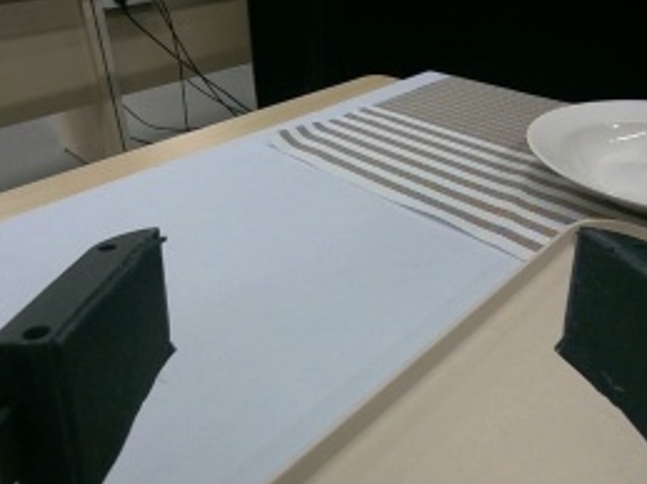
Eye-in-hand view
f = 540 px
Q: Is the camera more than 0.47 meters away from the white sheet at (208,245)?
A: No
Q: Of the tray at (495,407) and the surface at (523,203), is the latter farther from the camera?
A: Yes
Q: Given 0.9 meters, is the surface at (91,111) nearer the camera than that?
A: No
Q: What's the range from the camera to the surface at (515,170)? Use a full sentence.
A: The surface at (515,170) is at a depth of 0.462 meters.
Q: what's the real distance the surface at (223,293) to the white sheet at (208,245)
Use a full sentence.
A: In the real scene, the surface at (223,293) and the white sheet at (208,245) are separated by 0.055 meters, point to point.
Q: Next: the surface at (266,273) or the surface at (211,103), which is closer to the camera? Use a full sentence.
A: Of the surface at (266,273) and the surface at (211,103), the lower depth value goes to the surface at (266,273).
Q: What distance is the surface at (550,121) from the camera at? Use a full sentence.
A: From the lens, the surface at (550,121) is about 0.468 meters away.
